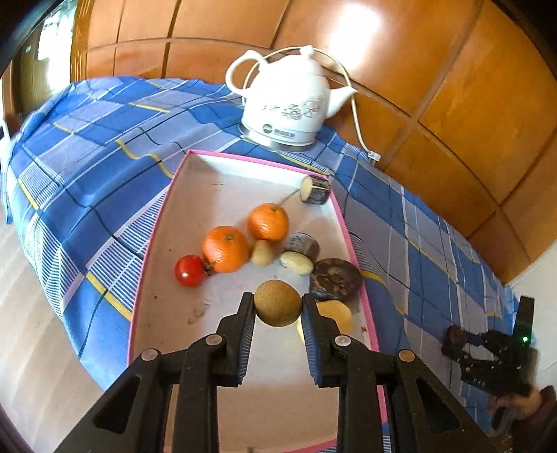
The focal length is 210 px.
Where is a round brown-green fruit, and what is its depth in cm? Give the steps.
Pixel: (277, 302)
Opposite edges: (277, 279), (277, 327)
Size in pixels = 327 - 279 = 48 px
Physical size ~ 2.5 cm
Depth = focal length * physical size / size in pixels = 210 * 2.5 / 48 = 10.9 cm
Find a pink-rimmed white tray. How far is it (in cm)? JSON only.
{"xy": [240, 161], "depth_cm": 25.0}
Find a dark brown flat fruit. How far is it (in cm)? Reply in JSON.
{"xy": [335, 279], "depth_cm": 18.2}
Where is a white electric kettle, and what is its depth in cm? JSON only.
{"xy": [289, 105], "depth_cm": 28.4}
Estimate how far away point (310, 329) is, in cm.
8.7
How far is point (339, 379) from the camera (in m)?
0.06
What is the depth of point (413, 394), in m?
0.04
